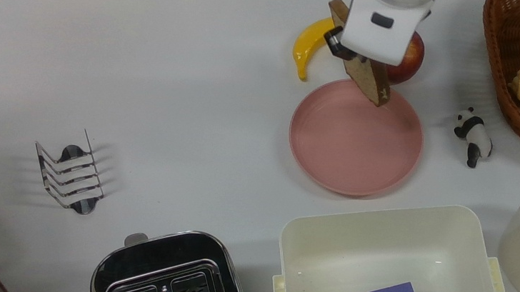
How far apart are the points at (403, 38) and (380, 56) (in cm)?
2.7
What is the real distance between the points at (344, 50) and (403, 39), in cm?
13.9
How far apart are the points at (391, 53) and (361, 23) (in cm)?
4.0
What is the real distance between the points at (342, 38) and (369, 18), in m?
0.032
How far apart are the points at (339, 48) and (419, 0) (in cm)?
15.2
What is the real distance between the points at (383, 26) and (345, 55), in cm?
15.2
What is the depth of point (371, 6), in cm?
60.7
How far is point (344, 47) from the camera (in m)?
0.737
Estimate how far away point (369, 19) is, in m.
0.609
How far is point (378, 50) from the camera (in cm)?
61.3
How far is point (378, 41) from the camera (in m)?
0.611
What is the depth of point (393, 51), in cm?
61.3
